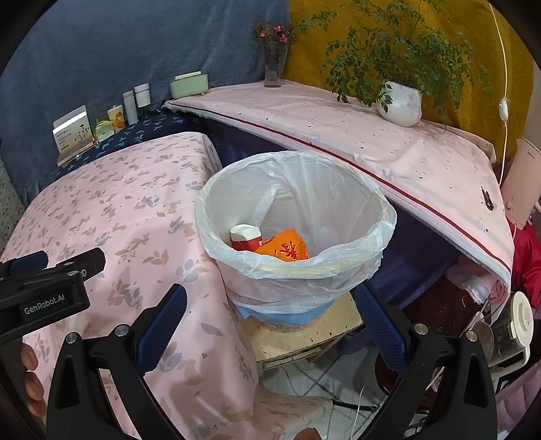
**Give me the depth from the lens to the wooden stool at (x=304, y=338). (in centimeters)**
36.7

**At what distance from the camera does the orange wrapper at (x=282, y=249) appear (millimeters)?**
343

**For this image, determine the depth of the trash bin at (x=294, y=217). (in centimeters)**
42.5

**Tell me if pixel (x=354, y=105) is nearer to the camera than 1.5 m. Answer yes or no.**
Yes.

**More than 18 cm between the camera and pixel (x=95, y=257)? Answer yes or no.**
No.

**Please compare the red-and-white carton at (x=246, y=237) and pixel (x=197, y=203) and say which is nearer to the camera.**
pixel (x=197, y=203)

